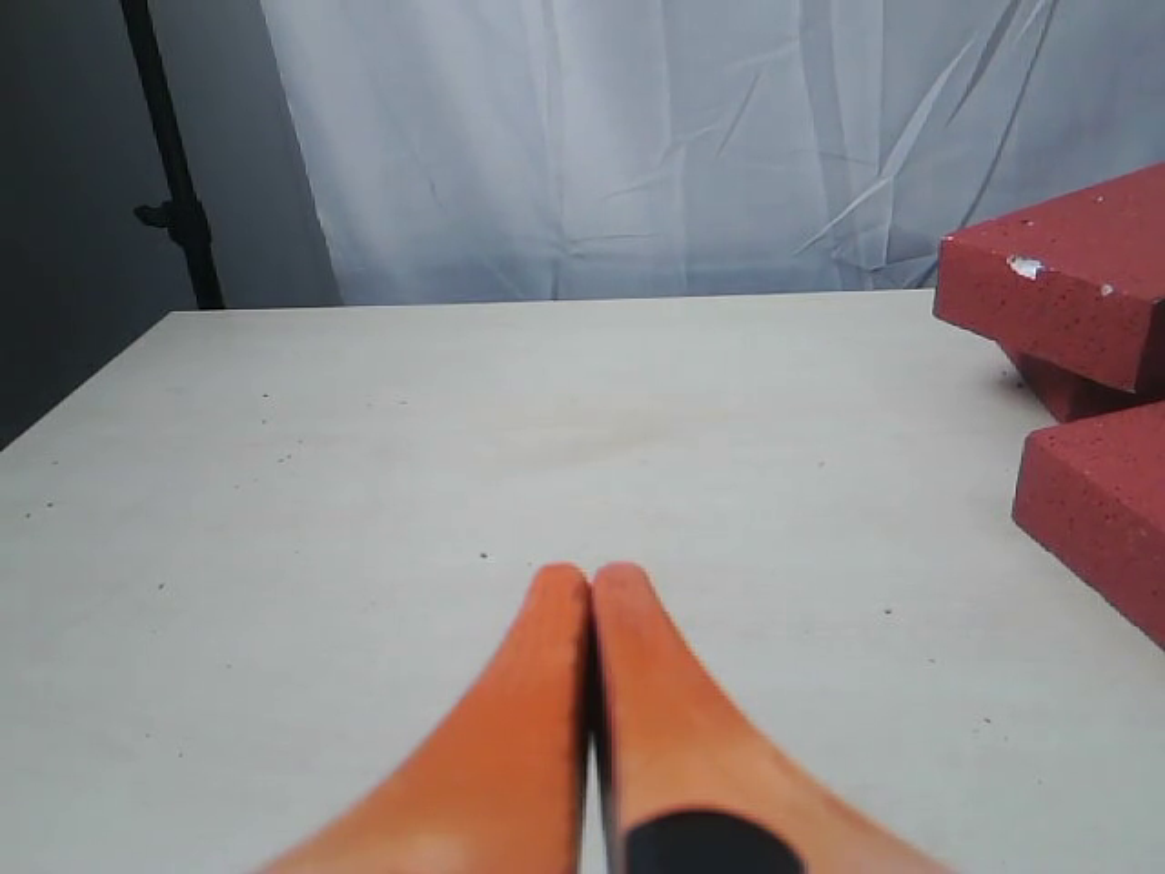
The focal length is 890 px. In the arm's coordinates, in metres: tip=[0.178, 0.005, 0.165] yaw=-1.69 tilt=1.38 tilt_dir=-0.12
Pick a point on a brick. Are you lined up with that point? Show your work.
Brick: at (1089, 492)
Going straight down, the gripper lands: below the picture
Error right in the picture ≈ 0.204 m
Error up in the picture ≈ 0.211 m
Picture right, in the arm's axes = (cos(yaw), sin(yaw)) = (cos(-1.69), sin(-1.69)) = (-0.119, -0.993)
Picture up, in the arm's axes = (-sin(yaw), cos(yaw)) = (0.993, -0.119)
Move = error right * picture right + error up * picture up = 0.204 * (-0.119, -0.993) + 0.211 * (0.993, -0.119) = (0.185, -0.228) m
New position = tip + move = (0.178, 0.005) + (0.185, -0.228) = (0.363, -0.223) m
Distance to move = sqrt(0.185^2 + (-0.228)^2) = 0.294 m
Lined up (within 0.02 m)? 0.294 >= 0.02, so no
